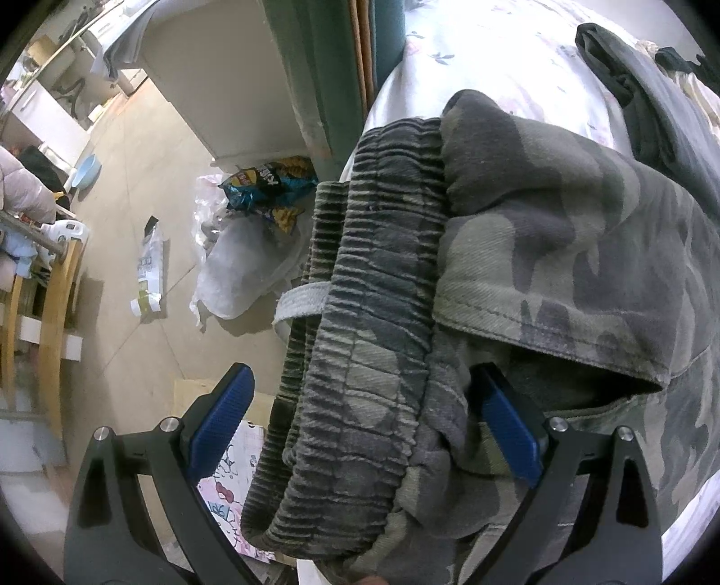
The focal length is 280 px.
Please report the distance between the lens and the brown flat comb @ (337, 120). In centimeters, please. No brown flat comb visible.
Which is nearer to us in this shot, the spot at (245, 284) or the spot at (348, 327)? The spot at (348, 327).
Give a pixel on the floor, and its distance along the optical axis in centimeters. (135, 189), 77.5cm
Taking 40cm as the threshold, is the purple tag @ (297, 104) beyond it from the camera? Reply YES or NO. Not in view.
